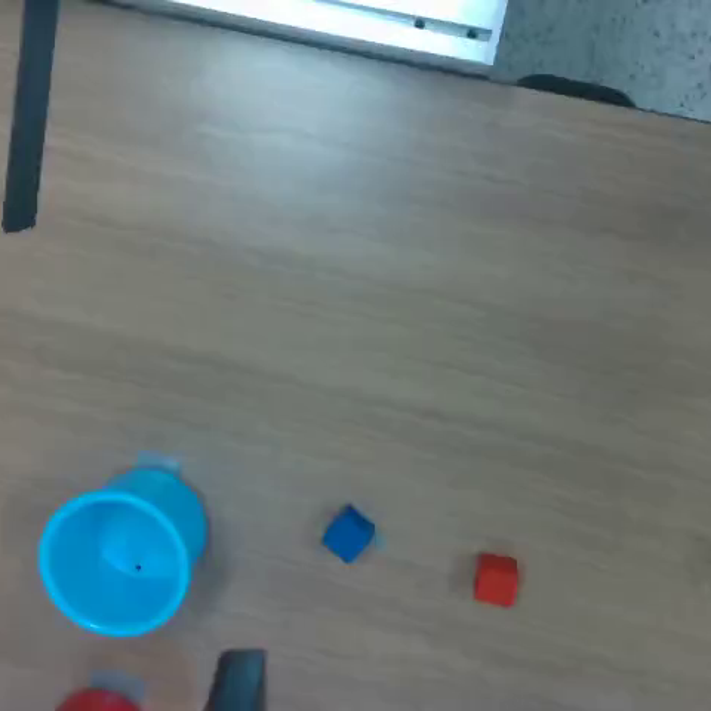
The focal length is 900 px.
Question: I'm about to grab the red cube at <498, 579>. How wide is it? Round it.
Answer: Around 3 cm across.

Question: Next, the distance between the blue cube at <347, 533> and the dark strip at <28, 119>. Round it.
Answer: About 35 cm apart.

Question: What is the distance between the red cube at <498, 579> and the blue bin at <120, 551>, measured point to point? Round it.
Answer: It's about 27 cm.

